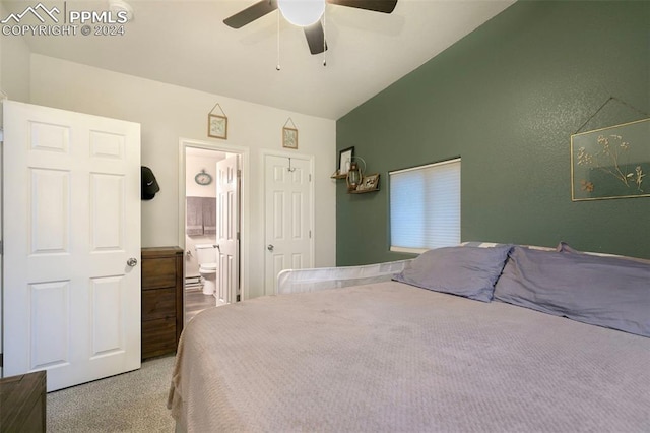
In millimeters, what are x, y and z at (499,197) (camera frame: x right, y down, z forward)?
(1313, -142, 2057)

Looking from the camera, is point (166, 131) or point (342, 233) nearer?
point (166, 131)

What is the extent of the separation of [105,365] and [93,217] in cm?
116

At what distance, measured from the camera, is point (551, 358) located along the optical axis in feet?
2.86

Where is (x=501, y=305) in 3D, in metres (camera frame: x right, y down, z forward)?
(0.94, 0.48, 1.46)

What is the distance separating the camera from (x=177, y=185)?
2.95 meters

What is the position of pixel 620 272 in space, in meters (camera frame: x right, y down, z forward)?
(1.31, 0.25, 1.21)

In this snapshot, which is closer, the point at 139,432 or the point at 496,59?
the point at 139,432

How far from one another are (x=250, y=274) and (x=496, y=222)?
8.72 ft

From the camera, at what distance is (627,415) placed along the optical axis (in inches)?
23.8

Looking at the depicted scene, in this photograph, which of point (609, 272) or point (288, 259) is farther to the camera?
point (288, 259)

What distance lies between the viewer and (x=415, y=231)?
111 inches

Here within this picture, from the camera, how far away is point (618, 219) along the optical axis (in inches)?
59.0

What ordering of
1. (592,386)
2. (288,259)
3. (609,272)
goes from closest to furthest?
(592,386), (609,272), (288,259)

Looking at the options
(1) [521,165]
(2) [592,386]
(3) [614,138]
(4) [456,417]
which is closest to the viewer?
(4) [456,417]

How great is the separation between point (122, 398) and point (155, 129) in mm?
2405

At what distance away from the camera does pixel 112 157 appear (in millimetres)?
2184

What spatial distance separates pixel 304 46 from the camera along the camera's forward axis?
2314 mm

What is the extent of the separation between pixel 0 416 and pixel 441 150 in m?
2.92

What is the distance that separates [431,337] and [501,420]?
1.45ft

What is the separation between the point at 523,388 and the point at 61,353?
9.17 feet

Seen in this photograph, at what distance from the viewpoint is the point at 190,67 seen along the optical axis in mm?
2611

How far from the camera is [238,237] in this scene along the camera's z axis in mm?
3396
